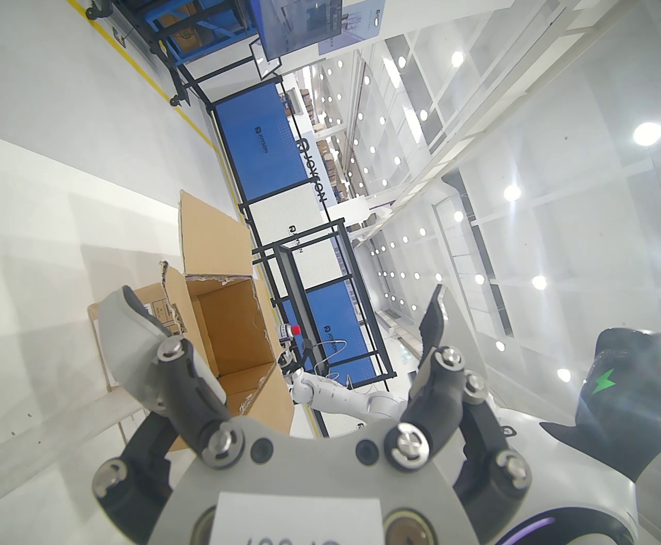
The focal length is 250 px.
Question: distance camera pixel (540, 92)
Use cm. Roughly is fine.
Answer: 359 cm

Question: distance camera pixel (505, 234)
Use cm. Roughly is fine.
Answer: 445 cm

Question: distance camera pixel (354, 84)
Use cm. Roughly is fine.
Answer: 475 cm

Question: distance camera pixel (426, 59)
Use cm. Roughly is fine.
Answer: 414 cm

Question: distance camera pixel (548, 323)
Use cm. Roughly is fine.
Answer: 405 cm

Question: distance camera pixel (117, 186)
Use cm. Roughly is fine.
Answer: 48 cm

